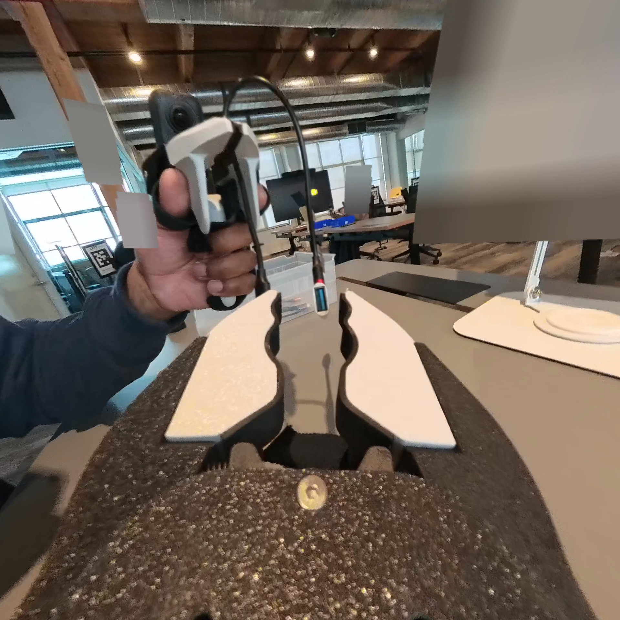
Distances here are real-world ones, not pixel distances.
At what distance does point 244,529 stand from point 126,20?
381.7cm

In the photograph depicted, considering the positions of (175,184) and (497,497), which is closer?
(497,497)

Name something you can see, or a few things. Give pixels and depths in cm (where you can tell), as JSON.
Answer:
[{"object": "cable", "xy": [295, 127]}, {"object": "clear plastic box", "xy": [295, 278]}, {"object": "blue port", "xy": [321, 297], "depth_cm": 15.3}, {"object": "grey table", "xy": [536, 423], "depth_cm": 20.5}]

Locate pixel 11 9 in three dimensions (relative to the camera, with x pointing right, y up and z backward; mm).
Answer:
(-2246, 2260, -1957)

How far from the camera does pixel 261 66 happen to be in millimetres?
4132

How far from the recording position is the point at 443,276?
568 millimetres

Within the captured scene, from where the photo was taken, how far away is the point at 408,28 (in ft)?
9.428

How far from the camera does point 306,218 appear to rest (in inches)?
156.04

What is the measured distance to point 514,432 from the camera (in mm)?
202

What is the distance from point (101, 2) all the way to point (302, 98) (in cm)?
317.5

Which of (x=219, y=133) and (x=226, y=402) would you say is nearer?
(x=226, y=402)

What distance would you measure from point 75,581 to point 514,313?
44.5cm

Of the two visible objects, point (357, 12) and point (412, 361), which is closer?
point (412, 361)

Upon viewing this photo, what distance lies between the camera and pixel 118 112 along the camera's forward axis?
362.2 centimetres

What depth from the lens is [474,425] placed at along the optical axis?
0.222 ft

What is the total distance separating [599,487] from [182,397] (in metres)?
0.243

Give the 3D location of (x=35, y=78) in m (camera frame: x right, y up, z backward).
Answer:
(-3.112, 2.624, -2.951)

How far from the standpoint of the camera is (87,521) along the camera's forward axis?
0.048 m
